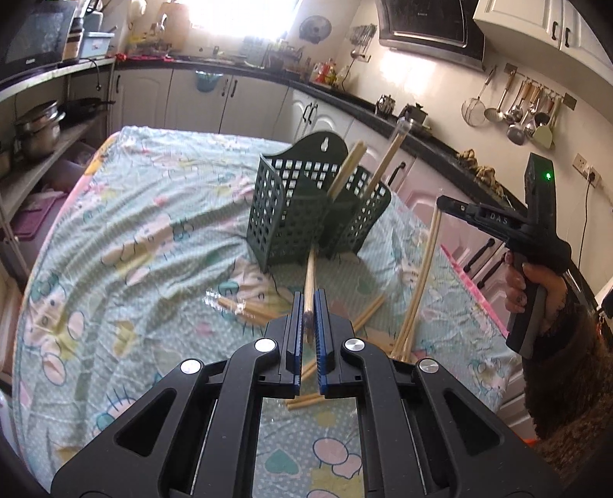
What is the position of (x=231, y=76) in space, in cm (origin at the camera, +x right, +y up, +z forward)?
(-49.3, 112.4, 119.9)

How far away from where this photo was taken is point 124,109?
1003 mm

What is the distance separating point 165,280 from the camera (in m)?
0.228

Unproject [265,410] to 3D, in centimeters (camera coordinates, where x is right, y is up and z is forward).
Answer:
(-3.6, -14.2, 17.2)

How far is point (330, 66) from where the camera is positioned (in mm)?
1526

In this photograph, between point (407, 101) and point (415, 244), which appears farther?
point (407, 101)

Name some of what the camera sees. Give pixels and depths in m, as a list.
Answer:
- dark green slotted utensil basket (301, 213): 0.257 m

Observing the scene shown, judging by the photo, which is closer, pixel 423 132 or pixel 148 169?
pixel 148 169

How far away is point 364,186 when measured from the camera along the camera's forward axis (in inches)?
13.80

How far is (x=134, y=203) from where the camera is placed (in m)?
0.287

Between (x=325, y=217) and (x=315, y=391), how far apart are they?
19.7 cm

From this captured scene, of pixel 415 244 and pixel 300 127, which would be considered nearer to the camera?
pixel 415 244

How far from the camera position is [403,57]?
45.45 inches

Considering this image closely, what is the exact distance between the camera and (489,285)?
497 millimetres

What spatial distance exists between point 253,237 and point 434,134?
1310mm

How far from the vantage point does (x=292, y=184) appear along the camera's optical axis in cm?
31.0

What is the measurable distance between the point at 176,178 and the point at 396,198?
54.2 centimetres

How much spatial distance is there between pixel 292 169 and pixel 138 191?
0.842 ft
